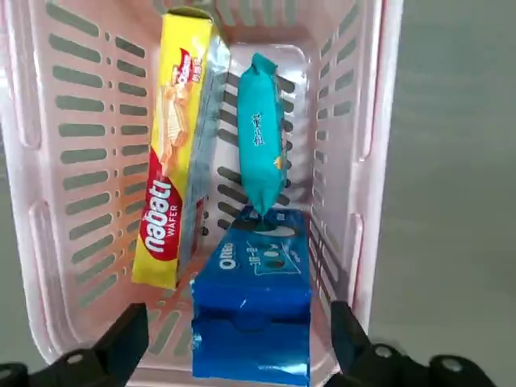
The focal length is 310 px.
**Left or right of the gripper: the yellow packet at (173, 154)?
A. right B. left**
B

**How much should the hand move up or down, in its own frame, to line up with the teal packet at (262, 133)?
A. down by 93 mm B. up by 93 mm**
B

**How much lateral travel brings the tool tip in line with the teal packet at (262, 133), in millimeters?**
Right by 11 mm.

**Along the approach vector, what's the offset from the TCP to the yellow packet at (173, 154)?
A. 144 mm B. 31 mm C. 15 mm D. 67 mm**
D

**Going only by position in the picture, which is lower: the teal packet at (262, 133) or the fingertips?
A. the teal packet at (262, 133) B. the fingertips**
B

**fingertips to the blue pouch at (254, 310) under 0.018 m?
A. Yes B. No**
A

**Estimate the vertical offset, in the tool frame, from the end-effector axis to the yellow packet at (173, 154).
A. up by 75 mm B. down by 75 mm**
A

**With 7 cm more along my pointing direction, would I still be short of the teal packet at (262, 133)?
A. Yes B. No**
A

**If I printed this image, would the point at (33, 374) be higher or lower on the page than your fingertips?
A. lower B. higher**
A

